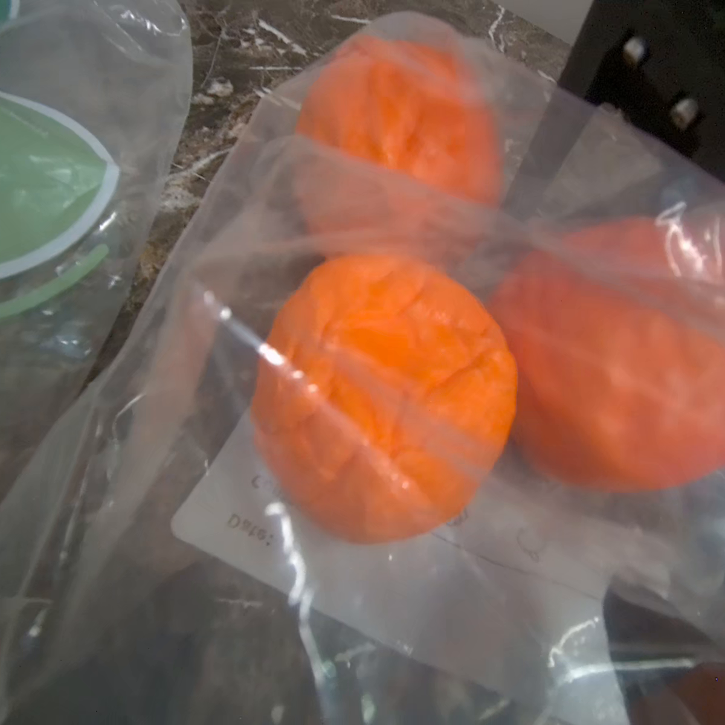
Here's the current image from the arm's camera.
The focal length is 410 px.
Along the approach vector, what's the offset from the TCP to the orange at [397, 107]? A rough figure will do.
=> 3 inches
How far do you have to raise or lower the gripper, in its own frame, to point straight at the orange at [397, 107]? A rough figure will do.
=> up: 4 inches
